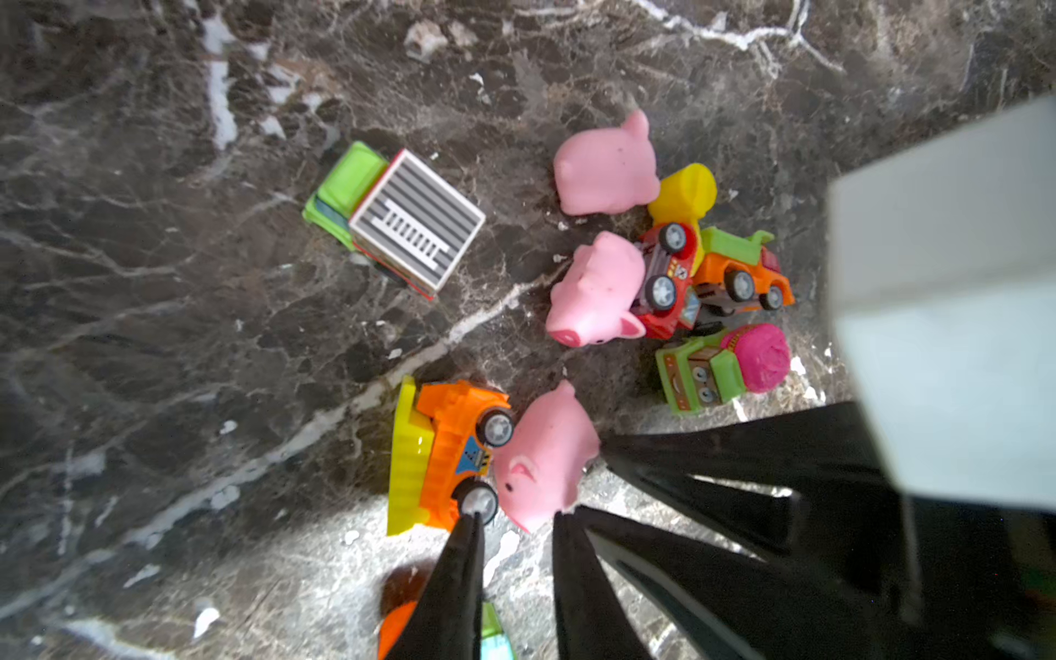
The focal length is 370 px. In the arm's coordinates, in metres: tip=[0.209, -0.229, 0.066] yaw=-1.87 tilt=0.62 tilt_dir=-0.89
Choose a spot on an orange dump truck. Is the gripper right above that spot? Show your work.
Orange dump truck: at (439, 451)
Spot straight below the gripper: (492, 494)
Error right in the image ≈ -0.016 m
Error up in the image ≈ 0.013 m
Image right, in the arm's axes = (cos(yaw), sin(yaw)) = (cos(-1.87), sin(-1.87)) = (-0.295, -0.956)
Image up, in the arm's axes = (-sin(yaw), cos(yaw)) = (0.956, -0.295)
Move = error right × image right + error up × image up = -0.016 × (-0.295, -0.956) + 0.013 × (0.956, -0.295) = (0.017, 0.011) m
Target = tip + move = (0.209, -0.229) + (0.017, 0.011) = (0.226, -0.218) m
Distance to move = √(0.017² + 0.011²) = 0.02025 m
Lined up (within 0.02 m)? 0.02025 ≥ 0.02, so no
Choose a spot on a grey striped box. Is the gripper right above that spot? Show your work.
Grey striped box: at (401, 216)
Spot straight below the gripper: (492, 494)
Error right in the image ≈ -0.028 m
Error up in the image ≈ 0.078 m
Image right, in the arm's axes = (cos(yaw), sin(yaw)) = (cos(-1.87), sin(-1.87)) = (-0.295, -0.956)
Image up, in the arm's axes = (-sin(yaw), cos(yaw)) = (0.956, -0.295)
Move = error right × image right + error up × image up = -0.028 × (-0.295, -0.956) + 0.078 × (0.956, -0.295) = (0.083, 0.004) m
Target = tip + move = (0.209, -0.229) + (0.083, 0.004) = (0.292, -0.225) m
Distance to move = √(0.083² + 0.004²) = 0.083 m
Lined up (within 0.02 m)? 0.083 ≥ 0.02, so no
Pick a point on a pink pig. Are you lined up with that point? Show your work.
Pink pig: at (543, 458)
Spot straight below the gripper: (492, 494)
Error right in the image ≈ 0.021 m
Error up in the image ≈ 0.006 m
Image right, in the arm's axes = (cos(yaw), sin(yaw)) = (cos(-1.87), sin(-1.87)) = (-0.295, -0.956)
Image up, in the arm's axes = (-sin(yaw), cos(yaw)) = (0.956, -0.295)
Move = error right × image right + error up × image up = 0.021 × (-0.295, -0.956) + 0.006 × (0.956, -0.295) = (0.000, -0.022) m
Target = tip + move = (0.209, -0.229) + (0.000, -0.022) = (0.209, -0.251) m
Distance to move = √(0.000² + (-0.022)²) = 0.022 m
Lined up (within 0.02 m)? 0.022 ≥ 0.02, so no
